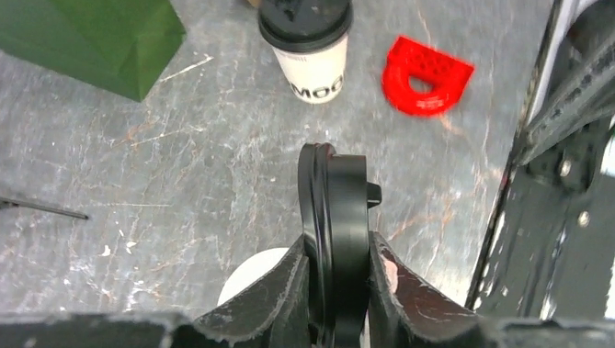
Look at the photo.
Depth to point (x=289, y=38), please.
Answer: About 36.0 cm
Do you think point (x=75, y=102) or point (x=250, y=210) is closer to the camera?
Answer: Point (x=250, y=210)
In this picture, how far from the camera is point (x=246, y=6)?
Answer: About 53.8 cm
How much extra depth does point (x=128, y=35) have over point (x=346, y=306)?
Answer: About 32.8 cm
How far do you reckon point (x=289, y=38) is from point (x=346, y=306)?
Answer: About 29.0 cm
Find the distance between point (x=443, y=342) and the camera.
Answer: About 3.8 cm
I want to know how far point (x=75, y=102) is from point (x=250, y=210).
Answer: About 26.4 cm
